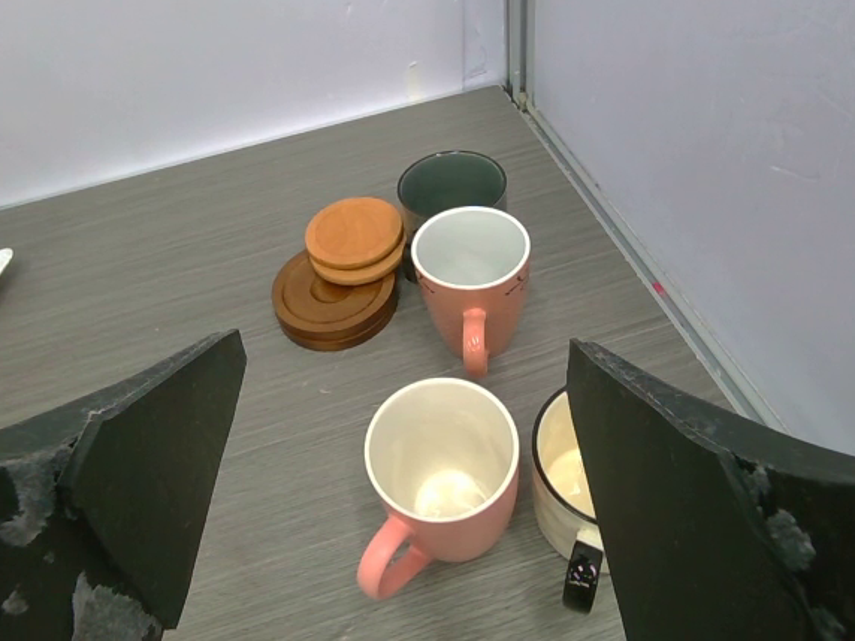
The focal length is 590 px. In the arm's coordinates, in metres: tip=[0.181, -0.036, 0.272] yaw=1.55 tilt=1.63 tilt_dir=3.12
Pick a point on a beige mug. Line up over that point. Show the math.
Beige mug: at (564, 507)
Spot straight below the gripper: (477, 620)
Error right in the picture ≈ 0.051 m
Error up in the picture ≈ 0.030 m
Picture right, in the arm's axes = (cos(yaw), sin(yaw)) = (cos(1.55), sin(1.55)) = (0.021, 1.000)
Picture up, in the arm's axes = (-sin(yaw), cos(yaw)) = (-1.000, 0.021)
Move = error right * picture right + error up * picture up = 0.051 * (0.021, 1.000) + 0.030 * (-1.000, 0.021) = (-0.029, 0.052) m
New position = tip + move = (0.181, -0.036) + (-0.029, 0.052) = (0.152, 0.016) m
Distance to move = sqrt((-0.029)^2 + 0.052^2) = 0.060 m
Lined up before moving (within 0.02 m)? 0.060 >= 0.02, so no
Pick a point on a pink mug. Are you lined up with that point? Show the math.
Pink mug: at (441, 450)
Spot straight below the gripper: (477, 620)
Error right in the picture ≈ -0.014 m
Error up in the picture ≈ 0.087 m
Picture right, in the arm's axes = (cos(yaw), sin(yaw)) = (cos(1.55), sin(1.55)) = (0.021, 1.000)
Picture up, in the arm's axes = (-sin(yaw), cos(yaw)) = (-1.000, 0.021)
Move = error right * picture right + error up * picture up = -0.014 * (0.021, 1.000) + 0.087 * (-1.000, 0.021) = (-0.087, -0.012) m
New position = tip + move = (0.181, -0.036) + (-0.087, -0.012) = (0.094, -0.048) m
Distance to move = sqrt((-0.087)^2 + (-0.012)^2) = 0.088 m
Lined up (within 0.02 m)? 0.088 >= 0.02, so no
